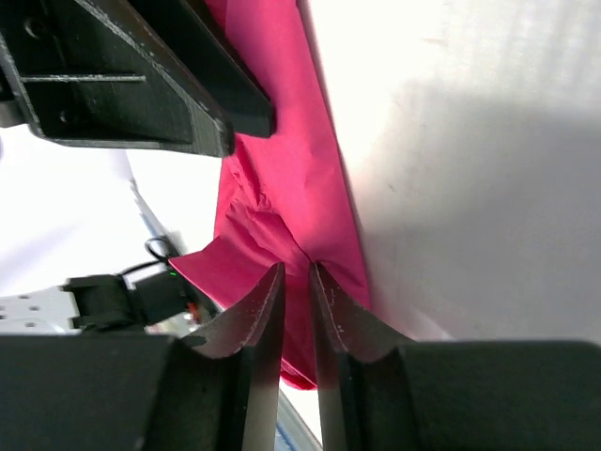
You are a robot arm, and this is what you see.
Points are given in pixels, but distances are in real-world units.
Pixel (428,199) and pixel (34,367) are 3.7 inches apart.
Going straight from pixel (115,131) to pixel (160,255) covers 16.1 inches.
Pixel (100,195) sits deeper in the scene than pixel (115,131), by 21.7 inches.
Along the camera's viewing axis, pixel (67,28) is 5.3 inches out.
From the lens, pixel (428,199) is about 4.0 inches away.
The 3D distance between pixel (153,163) and pixel (67,28) comes to 12.6 inches.
Pixel (160,255) has a depth from the camera of 20.3 inches.
The nearer to the camera, of pixel (34,367) and pixel (153,163), is pixel (34,367).
